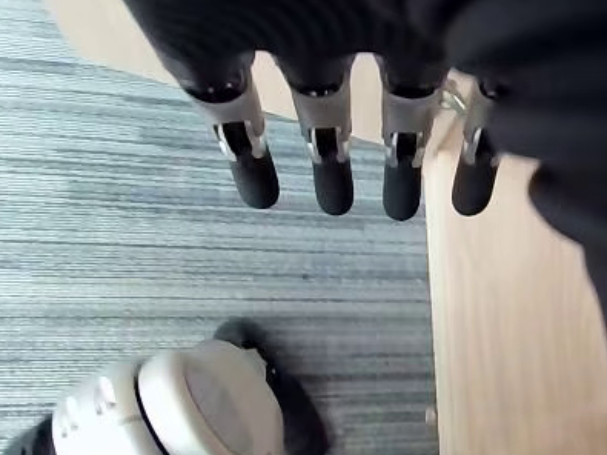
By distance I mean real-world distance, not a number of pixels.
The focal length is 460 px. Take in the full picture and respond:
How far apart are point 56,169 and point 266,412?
16.91 inches

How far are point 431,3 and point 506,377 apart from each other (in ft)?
1.76

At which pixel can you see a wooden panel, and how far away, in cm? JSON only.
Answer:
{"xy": [530, 418], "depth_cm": 48.3}

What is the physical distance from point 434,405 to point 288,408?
0.18m

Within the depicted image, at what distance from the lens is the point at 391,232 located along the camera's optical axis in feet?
2.04

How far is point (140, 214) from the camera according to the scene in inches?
24.40

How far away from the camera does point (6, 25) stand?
0.70 metres

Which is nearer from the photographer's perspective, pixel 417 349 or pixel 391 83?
pixel 391 83

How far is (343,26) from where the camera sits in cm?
7.7

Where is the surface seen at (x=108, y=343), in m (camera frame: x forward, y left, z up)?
(0.566, 0.216, -0.134)

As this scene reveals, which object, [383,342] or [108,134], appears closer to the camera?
[383,342]

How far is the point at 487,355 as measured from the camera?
1.671ft

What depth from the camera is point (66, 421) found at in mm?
264

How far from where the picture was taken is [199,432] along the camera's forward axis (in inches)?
10.32

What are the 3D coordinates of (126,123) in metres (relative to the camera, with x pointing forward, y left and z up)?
(0.660, 0.212, 0.124)

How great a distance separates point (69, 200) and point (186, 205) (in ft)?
0.42

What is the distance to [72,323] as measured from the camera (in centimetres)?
57.3
